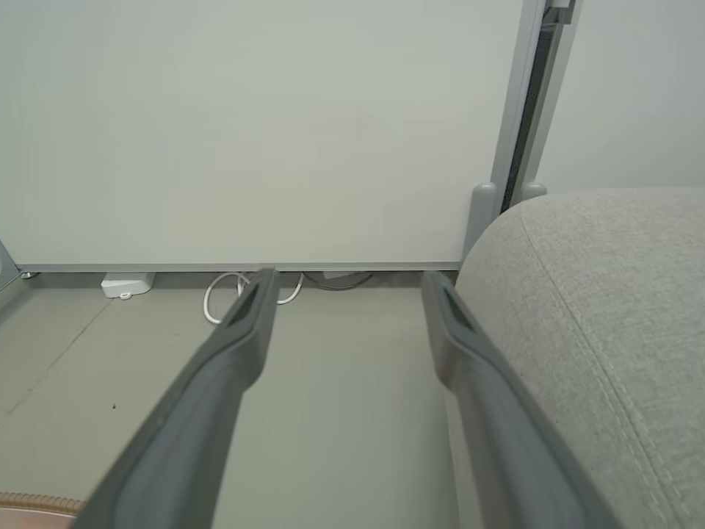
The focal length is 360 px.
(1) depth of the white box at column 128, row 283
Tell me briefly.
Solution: The depth is 749 mm.
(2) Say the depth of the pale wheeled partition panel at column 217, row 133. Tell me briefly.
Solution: The pale wheeled partition panel at column 217, row 133 sits about 558 mm away.
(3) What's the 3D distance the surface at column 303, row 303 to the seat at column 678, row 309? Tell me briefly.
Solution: Roughly 605 mm.
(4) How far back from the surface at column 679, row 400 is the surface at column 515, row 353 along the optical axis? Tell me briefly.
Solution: Roughly 84 mm farther from the camera.
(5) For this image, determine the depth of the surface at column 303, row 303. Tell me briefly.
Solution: The camera is 721 mm from the surface at column 303, row 303.
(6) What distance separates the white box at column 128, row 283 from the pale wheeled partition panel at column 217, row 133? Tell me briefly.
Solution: It's about 407 mm.
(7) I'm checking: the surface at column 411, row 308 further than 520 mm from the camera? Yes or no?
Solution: yes
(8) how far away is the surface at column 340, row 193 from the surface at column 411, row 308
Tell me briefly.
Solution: Around 265 mm, point to point.
